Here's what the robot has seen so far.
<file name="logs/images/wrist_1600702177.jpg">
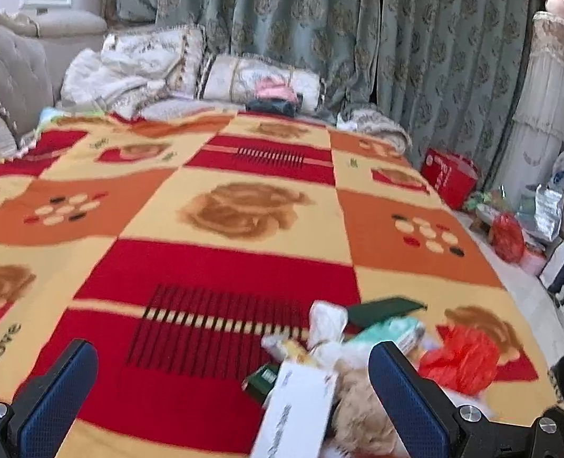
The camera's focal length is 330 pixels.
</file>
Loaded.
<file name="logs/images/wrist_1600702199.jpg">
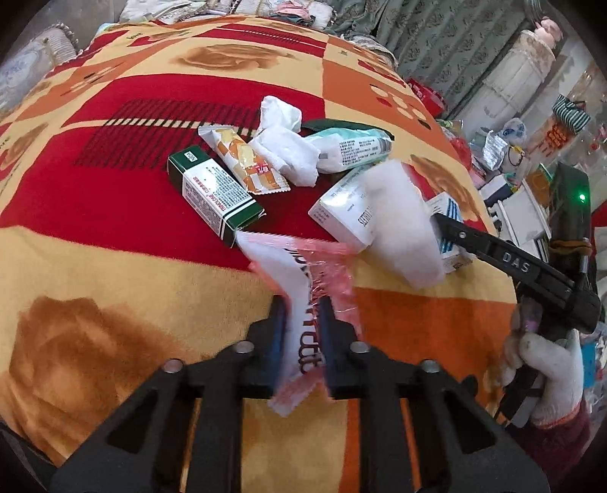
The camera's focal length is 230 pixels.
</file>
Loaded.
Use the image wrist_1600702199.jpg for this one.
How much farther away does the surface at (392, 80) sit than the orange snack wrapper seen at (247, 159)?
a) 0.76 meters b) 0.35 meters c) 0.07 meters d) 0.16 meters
b
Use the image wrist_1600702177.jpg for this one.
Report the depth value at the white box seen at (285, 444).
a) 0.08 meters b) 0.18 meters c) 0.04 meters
b
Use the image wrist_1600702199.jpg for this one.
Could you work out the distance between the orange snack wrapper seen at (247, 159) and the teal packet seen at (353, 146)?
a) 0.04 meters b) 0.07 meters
b
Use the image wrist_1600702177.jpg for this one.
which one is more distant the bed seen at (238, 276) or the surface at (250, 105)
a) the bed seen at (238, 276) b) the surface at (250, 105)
b
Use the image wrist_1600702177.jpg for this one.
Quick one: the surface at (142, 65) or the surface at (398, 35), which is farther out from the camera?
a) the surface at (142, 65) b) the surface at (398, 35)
b
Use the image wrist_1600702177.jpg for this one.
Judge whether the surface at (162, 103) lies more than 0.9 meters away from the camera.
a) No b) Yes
b
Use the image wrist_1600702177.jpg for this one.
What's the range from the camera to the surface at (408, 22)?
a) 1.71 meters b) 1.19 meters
a
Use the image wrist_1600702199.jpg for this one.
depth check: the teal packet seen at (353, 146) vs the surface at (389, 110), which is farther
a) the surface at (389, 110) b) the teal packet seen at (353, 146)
a
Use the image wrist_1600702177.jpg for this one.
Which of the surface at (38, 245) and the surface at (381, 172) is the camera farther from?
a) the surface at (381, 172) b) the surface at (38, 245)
a
